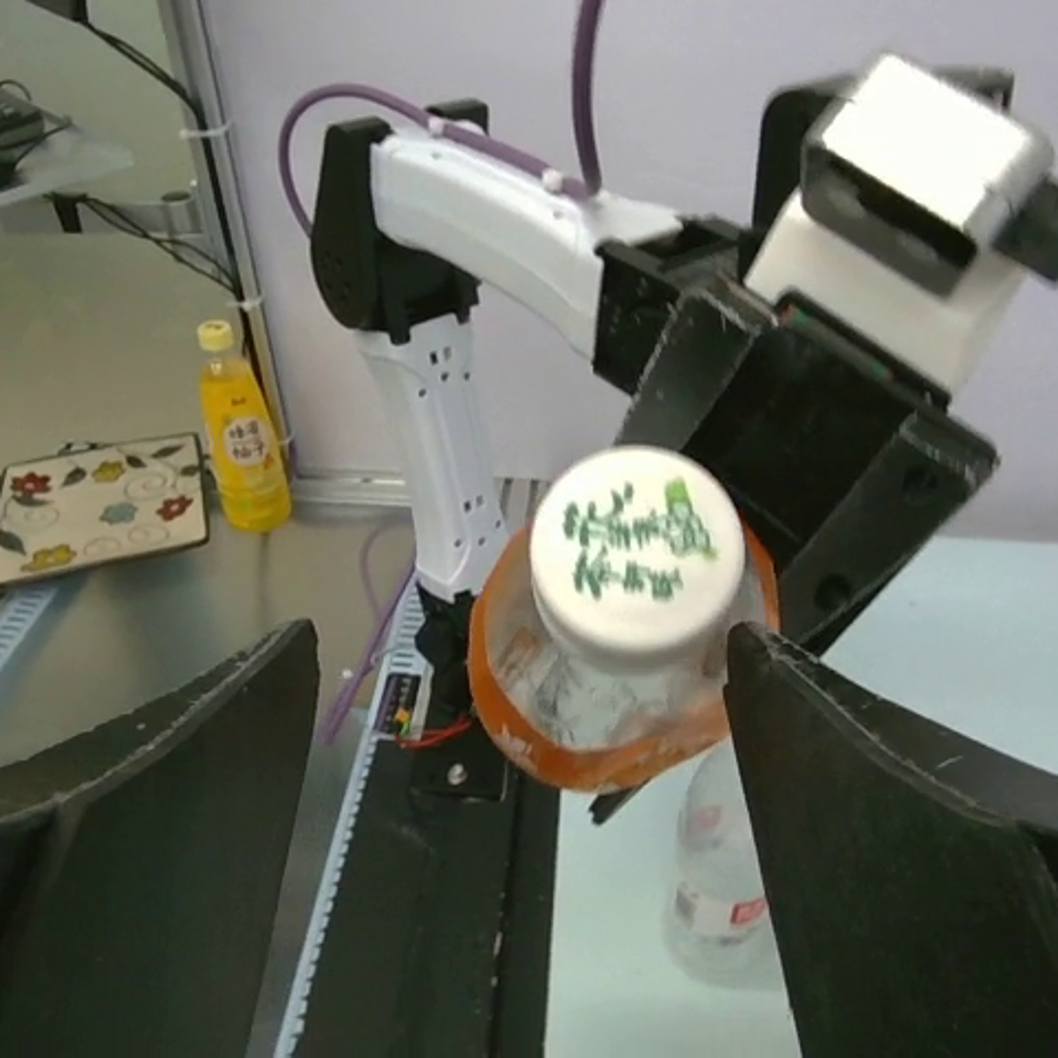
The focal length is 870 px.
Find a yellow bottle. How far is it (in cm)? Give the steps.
Pixel: (250, 474)
Opposite edges: (209, 432), (269, 420)
Apparent size = sqrt((269 - 209)^2 + (432 - 420)^2) = 61 px
Actual size ≈ 5.7 cm
Depth = focal length * actual size / apparent size = 870 * 5.7 / 61 = 81.3 cm
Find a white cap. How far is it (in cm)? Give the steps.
Pixel: (638, 534)
Opposite edges: (637, 448), (637, 668)
Apparent size = 668 - 448 = 220 px
Actual size ≈ 3.5 cm
Depth = focal length * actual size / apparent size = 870 * 3.5 / 220 = 13.8 cm
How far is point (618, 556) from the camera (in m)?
0.13
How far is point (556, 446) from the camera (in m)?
0.94
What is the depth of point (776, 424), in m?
0.23
